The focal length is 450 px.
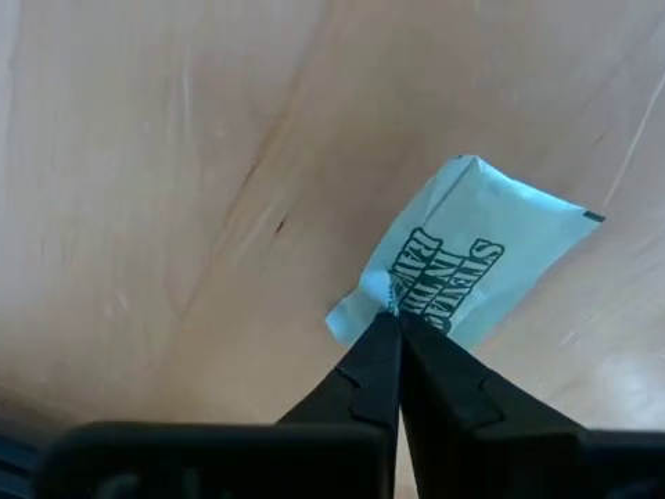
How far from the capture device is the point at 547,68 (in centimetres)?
7.8

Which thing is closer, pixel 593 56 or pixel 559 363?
pixel 593 56

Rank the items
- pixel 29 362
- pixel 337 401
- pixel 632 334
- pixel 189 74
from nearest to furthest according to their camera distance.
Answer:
pixel 337 401 → pixel 189 74 → pixel 632 334 → pixel 29 362

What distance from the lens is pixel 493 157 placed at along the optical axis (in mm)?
87

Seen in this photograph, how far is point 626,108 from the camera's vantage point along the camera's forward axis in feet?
0.26

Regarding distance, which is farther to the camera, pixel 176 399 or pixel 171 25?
pixel 176 399

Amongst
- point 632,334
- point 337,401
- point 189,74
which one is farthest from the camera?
point 632,334

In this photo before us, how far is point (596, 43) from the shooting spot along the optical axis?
7.6 centimetres

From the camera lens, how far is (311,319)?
0.366 ft

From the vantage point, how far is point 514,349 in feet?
0.36

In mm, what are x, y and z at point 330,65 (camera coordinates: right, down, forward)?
(0, -33, 81)

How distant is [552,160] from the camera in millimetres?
86

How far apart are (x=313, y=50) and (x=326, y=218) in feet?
0.11

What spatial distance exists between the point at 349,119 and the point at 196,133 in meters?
0.03

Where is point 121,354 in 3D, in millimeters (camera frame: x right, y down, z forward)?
(-58, 29, 124)

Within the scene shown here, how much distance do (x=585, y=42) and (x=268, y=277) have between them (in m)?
0.08

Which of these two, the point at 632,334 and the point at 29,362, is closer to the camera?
the point at 632,334

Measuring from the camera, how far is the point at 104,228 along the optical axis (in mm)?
103

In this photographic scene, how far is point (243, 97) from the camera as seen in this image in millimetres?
85

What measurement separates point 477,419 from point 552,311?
0.190 ft

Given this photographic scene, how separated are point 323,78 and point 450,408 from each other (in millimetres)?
60

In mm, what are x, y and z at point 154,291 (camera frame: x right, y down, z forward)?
(-44, 10, 111)
